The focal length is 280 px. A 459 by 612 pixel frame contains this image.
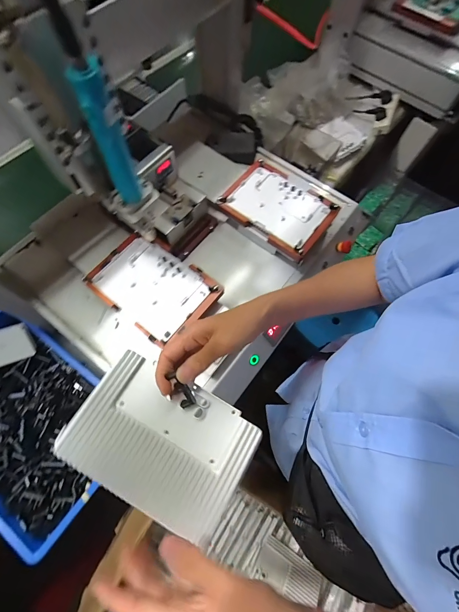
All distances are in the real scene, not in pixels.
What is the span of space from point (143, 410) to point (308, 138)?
87.0 cm

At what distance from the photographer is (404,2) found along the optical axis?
768mm

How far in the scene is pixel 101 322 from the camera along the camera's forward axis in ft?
1.817

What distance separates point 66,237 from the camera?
615 mm

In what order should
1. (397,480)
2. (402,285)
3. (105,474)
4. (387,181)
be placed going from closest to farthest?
1. (397,480)
2. (105,474)
3. (402,285)
4. (387,181)

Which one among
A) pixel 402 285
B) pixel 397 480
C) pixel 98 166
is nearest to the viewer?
pixel 397 480

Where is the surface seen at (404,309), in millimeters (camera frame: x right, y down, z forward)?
(162, 3, 263)

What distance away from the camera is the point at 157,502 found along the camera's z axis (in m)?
0.295

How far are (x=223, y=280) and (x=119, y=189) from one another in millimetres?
272

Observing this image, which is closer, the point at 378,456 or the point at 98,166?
the point at 378,456

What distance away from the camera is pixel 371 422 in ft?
0.788

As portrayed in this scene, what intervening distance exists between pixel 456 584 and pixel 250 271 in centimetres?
50.7

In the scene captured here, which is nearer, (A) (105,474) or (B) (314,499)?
(A) (105,474)

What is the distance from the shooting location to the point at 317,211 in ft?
1.926

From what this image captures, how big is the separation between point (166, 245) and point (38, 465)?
1.636ft

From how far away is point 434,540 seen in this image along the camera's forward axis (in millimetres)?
186

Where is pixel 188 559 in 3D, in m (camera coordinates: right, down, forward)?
(-0.034, 0.208, 0.233)

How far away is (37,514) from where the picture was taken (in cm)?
52.0

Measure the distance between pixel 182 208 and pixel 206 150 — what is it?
0.198 meters

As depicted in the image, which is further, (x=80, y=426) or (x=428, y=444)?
(x=80, y=426)

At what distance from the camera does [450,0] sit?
2.520 feet

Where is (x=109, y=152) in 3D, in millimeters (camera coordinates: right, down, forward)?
(-143, -184, 339)

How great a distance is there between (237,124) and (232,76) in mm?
94
